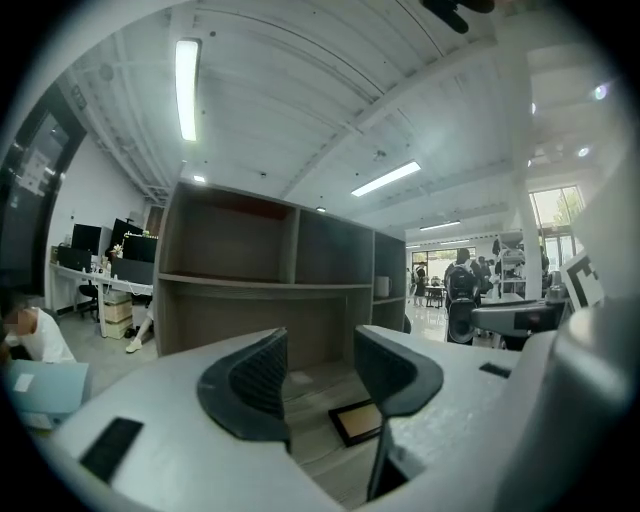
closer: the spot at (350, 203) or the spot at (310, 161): The spot at (310, 161).
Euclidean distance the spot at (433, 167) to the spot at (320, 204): 2.76 m.
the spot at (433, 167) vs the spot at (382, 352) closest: The spot at (382, 352).
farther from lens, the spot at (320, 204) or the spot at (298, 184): The spot at (320, 204).
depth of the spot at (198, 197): 0.32 m.
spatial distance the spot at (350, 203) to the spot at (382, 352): 4.08 m.
